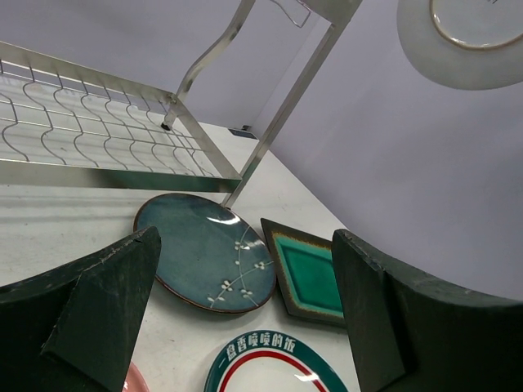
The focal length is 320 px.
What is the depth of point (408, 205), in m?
0.78
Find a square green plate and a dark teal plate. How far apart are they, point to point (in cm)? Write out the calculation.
Square green plate: pixel (302, 256), depth ≈ 57.8 cm
Dark teal plate: pixel (215, 265), depth ≈ 44.5 cm
Gap across the image ≈ 14.1 cm
Depth gap = 57.8 − 44.5 = 13.3 cm
Total distance = √(gap across the image² + depth gap²) = √(14.1² + 13.3²) = 19.4 cm
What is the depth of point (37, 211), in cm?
36.8
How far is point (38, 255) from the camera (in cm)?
32.9
